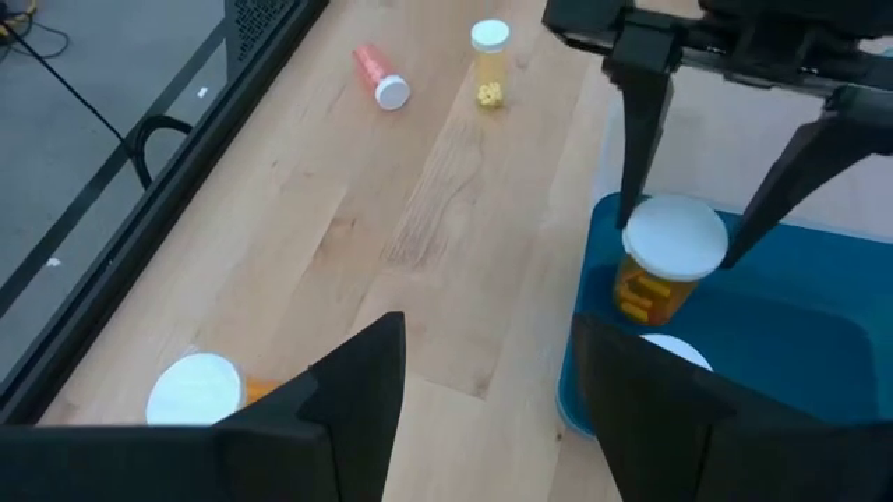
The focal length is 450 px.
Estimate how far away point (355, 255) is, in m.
0.309
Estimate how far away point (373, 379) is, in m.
0.077
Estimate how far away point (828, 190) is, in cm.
30.3
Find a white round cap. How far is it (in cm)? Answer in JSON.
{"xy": [197, 396], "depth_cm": 20.8}
